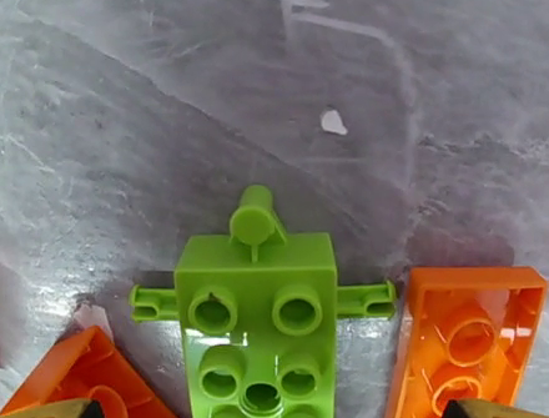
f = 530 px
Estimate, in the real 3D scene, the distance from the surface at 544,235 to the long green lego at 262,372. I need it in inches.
They're about 2.9 in apart.
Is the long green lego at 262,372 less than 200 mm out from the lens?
yes
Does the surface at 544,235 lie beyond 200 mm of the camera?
no
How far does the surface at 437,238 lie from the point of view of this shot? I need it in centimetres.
11.6 cm from the camera.
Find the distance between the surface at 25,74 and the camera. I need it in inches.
The camera is 4.2 in from the surface at 25,74.
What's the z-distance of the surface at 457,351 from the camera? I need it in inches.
About 4.4 in from the camera.
